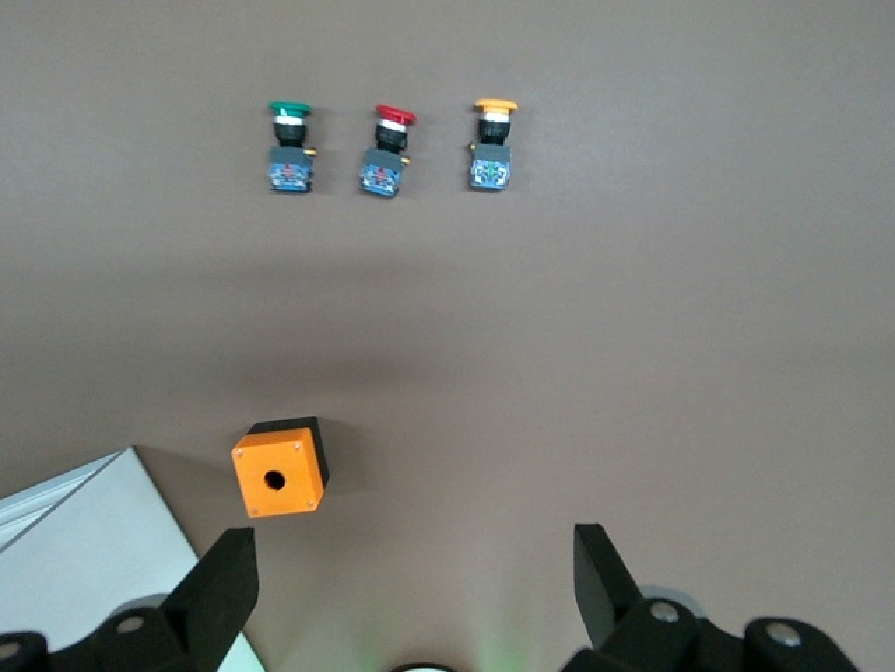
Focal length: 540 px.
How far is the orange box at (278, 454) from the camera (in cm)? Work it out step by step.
Real size ≈ 9.5 cm
Edges: (275, 422), (285, 512)
Size in the image = √((285 − 275)² + (512 − 422)²) = 91 px
Depth = focal length × real size ÷ size in the image = 540 × 9.5 ÷ 91 = 56.4 cm
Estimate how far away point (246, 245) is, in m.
0.542
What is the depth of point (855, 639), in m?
0.663
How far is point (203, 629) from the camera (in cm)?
11.8
